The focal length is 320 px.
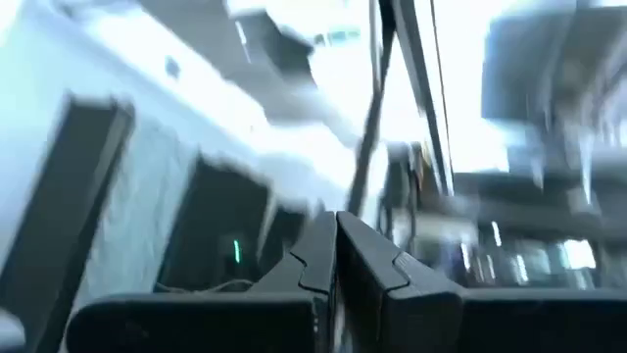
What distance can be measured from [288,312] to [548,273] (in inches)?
195.31

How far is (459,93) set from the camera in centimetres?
332.8

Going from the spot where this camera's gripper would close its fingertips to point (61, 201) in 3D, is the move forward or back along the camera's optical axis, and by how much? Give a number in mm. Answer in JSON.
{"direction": "forward", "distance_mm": 2012}

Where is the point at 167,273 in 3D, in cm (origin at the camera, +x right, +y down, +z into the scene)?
(-124.0, 85.1, 269.7)

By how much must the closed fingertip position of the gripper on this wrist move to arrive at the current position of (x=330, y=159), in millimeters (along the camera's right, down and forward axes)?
(208, -185, 3714)

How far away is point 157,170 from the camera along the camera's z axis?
2688 mm

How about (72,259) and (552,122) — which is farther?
(552,122)

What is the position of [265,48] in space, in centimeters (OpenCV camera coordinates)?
(-40.1, -107.7, 274.4)

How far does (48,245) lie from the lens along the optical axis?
2046 millimetres

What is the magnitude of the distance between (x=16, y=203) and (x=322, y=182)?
2.922m

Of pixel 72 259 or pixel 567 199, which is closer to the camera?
pixel 72 259

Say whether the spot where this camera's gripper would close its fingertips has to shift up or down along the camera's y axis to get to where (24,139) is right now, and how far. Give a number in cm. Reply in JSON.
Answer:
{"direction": "up", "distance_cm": 22.6}

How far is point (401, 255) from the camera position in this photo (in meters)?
0.073

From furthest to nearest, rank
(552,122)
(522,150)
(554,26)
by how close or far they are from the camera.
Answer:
1. (522,150)
2. (552,122)
3. (554,26)

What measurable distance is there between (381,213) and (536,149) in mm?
2012

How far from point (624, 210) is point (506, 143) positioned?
1723 millimetres

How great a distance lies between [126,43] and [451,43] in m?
2.722

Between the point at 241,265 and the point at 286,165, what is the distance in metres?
1.344

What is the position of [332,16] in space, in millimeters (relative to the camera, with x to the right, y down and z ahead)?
(157, -1218, 2458)

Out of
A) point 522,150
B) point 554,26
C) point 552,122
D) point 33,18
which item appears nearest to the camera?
point 33,18

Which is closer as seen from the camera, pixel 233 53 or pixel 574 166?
pixel 233 53

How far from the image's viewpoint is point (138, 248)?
2535 mm

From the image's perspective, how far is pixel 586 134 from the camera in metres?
3.536

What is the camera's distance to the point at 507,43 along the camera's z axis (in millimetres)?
2861

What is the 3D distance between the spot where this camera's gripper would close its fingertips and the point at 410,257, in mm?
39

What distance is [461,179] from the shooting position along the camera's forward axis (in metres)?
4.492

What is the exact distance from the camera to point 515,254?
4034 millimetres
